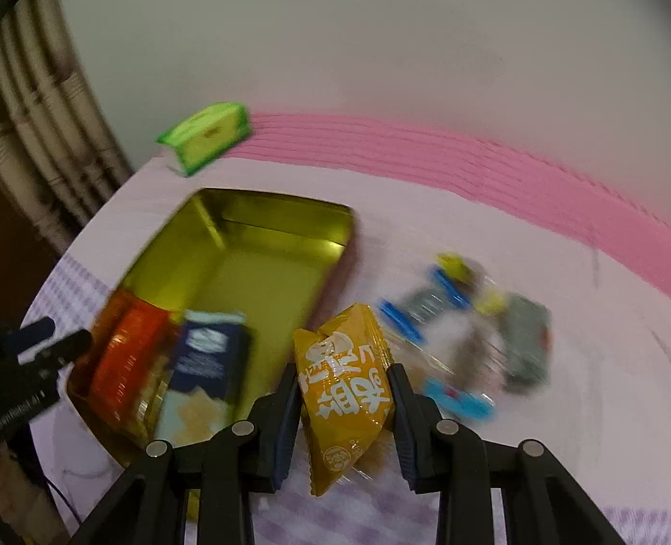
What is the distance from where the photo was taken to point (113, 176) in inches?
31.60

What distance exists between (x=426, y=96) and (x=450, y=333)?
0.325 metres

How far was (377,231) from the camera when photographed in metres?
0.266

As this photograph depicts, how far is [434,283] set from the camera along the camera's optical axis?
0.699 feet

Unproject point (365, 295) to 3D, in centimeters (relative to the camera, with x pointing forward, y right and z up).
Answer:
(22.6, 2.3, -1.8)

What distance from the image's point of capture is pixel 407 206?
282mm

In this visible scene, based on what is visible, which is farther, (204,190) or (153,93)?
(153,93)

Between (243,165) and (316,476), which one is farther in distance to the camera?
(243,165)

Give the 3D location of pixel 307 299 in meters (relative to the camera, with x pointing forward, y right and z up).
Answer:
(0.229, -0.022, -0.021)

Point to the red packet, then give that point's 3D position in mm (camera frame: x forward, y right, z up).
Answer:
(131, 355), at (182, -159, -60)

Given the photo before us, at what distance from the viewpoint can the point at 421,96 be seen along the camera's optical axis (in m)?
0.346

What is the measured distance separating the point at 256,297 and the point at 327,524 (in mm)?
179

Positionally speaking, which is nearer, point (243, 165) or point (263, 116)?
point (243, 165)

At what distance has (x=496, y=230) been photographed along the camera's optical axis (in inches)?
9.86

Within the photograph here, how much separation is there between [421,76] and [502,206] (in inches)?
8.32

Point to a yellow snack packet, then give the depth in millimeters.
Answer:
[346,379], 97 millimeters

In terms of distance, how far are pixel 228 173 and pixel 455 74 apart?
0.331 metres

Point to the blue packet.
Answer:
(208, 359)

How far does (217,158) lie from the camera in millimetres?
408

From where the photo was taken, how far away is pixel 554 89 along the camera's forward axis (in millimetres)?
235
